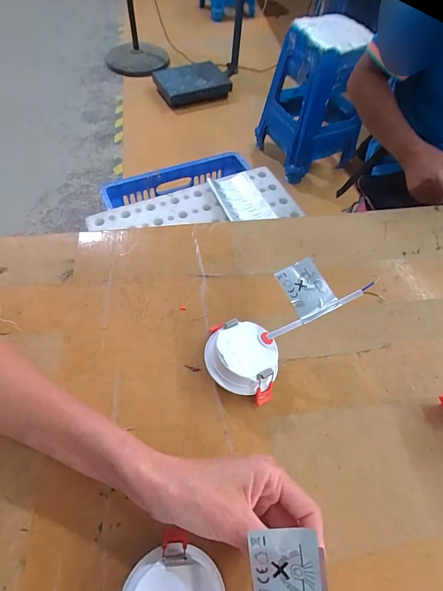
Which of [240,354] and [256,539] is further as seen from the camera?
[240,354]

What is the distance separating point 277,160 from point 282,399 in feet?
6.095

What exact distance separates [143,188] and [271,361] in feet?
3.024

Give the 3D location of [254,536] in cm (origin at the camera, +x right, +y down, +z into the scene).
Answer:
(1.9, 14.1, 19.7)

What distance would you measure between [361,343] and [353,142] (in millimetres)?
1637

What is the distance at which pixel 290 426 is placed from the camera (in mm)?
308

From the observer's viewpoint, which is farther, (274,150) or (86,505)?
(274,150)

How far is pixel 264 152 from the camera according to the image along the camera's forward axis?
188.2cm

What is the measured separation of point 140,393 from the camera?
31.9cm

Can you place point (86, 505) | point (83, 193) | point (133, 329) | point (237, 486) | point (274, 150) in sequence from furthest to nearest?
1. point (274, 150)
2. point (83, 193)
3. point (133, 329)
4. point (86, 505)
5. point (237, 486)

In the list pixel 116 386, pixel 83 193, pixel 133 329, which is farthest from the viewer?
pixel 83 193

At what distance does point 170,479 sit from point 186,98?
2.213m

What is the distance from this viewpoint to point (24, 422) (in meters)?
0.251

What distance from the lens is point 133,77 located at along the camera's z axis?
2.359 m

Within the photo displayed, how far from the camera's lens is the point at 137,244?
0.414m

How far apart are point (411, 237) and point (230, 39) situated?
2.225 metres

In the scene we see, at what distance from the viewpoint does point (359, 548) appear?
0.858 ft

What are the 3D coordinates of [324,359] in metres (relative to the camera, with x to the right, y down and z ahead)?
(0.106, 0.066, 0.346)

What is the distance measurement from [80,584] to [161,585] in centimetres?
6.7

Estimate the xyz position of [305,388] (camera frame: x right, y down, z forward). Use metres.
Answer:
(0.082, 0.090, 0.329)

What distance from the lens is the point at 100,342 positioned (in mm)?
342

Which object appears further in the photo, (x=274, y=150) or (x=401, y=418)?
(x=274, y=150)

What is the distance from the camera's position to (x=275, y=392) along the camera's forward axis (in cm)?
32.3
